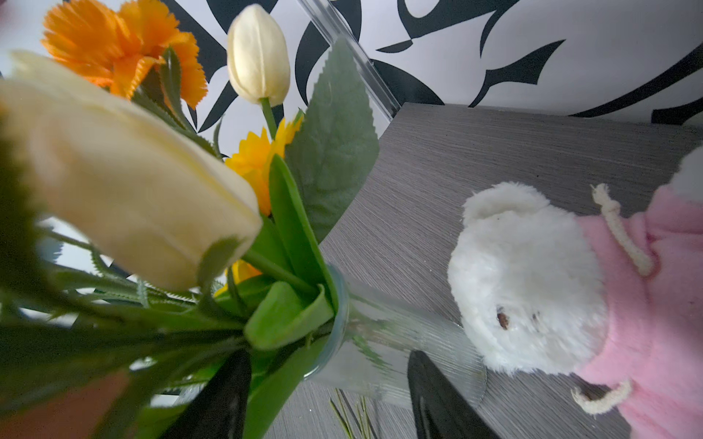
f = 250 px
Prompt: Does the orange marigold @ (108, 44) lie closer than 10 cm to the tips of the claw? Return a boolean.
Response: false

Prompt: my fingertips and the plush bunny: how far apart? Measure in cm.
Response: about 14.6 cm

Prompt: Checking alignment with the cream tulip @ (257, 51): does the arm go left or right?
Response: left

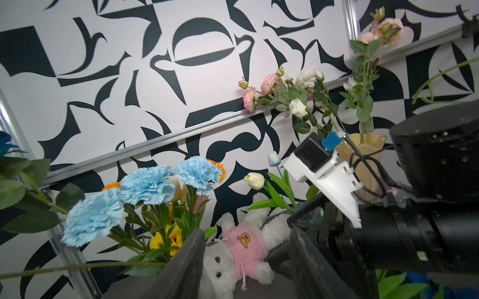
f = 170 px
Prompt: Does the leaf @ (70, 195) lie closer than 10 cm to the tips of the claw? Return a boolean.
Response: false

Prompt: my fingertips and the plush rabbit: how far apart? Measure in cm.
Response: about 41.7 cm

